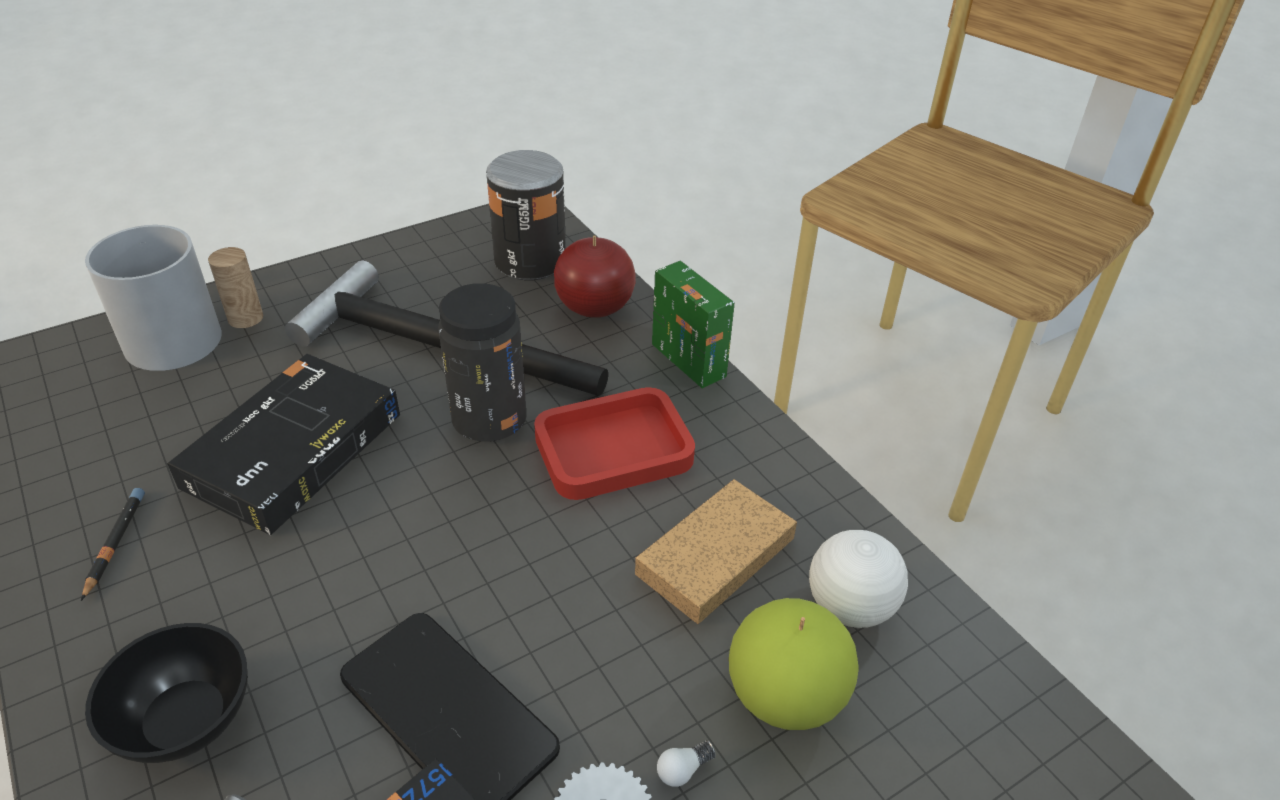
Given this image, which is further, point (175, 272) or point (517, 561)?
point (175, 272)

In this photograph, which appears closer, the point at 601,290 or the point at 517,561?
the point at 517,561

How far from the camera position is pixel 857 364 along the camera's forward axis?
198.3 centimetres

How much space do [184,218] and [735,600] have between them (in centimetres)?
208.3

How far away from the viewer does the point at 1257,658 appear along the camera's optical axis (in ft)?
4.869

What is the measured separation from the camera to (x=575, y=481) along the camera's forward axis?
0.757m

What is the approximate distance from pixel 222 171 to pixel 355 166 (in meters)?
0.334

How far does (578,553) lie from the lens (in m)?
0.727

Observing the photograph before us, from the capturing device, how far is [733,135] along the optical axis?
8.904 feet

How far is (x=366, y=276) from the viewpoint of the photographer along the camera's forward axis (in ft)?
3.110

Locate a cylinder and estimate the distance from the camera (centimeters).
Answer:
[236, 287], 88.7 centimeters

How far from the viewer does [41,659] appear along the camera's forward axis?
64.9 centimetres

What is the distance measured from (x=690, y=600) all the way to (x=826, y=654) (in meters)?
0.118

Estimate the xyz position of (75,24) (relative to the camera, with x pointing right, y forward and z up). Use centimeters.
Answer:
(-184.5, 318.2, 122.7)

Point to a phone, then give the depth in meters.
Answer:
(450,709), 0.620 meters

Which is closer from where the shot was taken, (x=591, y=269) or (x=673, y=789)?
(x=673, y=789)

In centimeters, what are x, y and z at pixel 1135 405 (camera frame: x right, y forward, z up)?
(97.2, 191.0, -1.1)

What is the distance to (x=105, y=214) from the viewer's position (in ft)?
7.659

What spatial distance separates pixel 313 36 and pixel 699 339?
2805 millimetres
